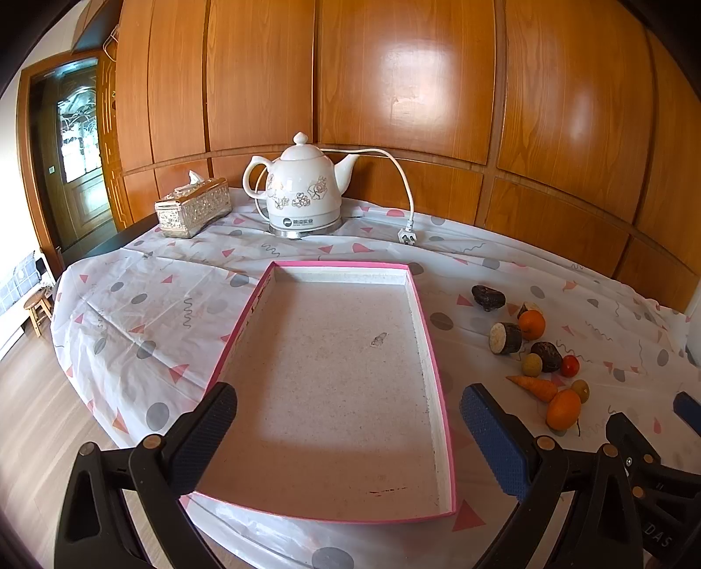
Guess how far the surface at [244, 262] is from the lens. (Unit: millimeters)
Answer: Roughly 413 millimeters
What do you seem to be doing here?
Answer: It looks like I'm about to move the fruits and vegetables into the empty box, though nothing has been picked up yet.
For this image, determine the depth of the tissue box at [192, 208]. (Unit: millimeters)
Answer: Roughly 504 millimeters
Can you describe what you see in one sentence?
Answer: A table with a patterned cloth stands by a wood-panelled wall, holding an empty shallow box, a white kettle, a tissue box and a small group of fruits and vegetables, with dark gripper parts in the foreground.
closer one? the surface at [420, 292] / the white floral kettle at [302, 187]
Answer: The surface at [420, 292]
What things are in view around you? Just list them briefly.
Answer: Kettle, tissue box, shallow box, fruits and vegetables, tablecloth, plug, door, small stool.
